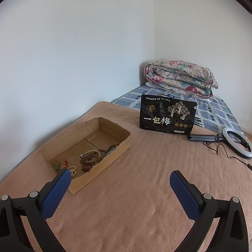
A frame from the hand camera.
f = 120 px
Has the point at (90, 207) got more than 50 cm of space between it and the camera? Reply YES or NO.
NO
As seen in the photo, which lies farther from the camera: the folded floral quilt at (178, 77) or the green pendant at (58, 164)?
folded floral quilt
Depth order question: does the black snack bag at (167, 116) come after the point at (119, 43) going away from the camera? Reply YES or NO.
NO
